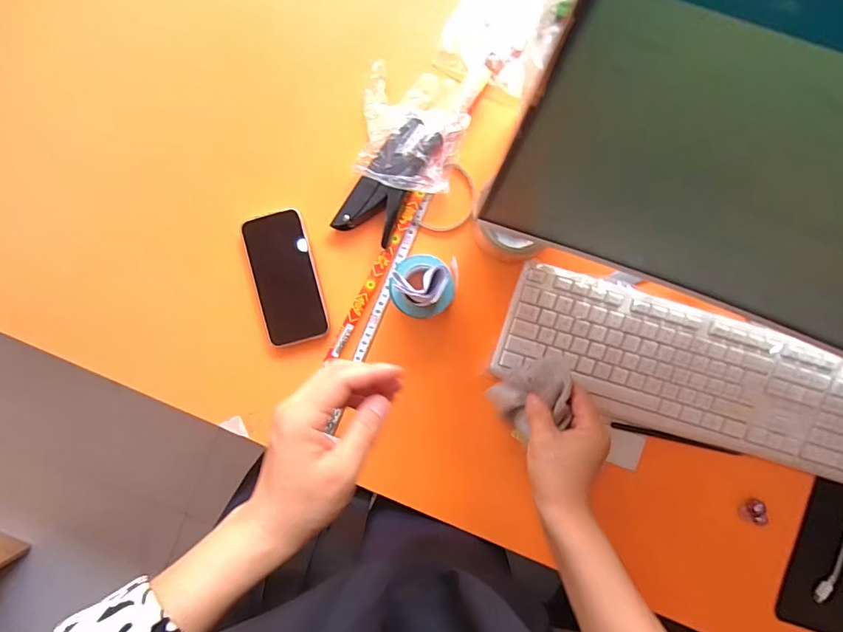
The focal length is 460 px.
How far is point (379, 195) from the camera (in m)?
0.496
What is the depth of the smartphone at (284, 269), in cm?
52.5
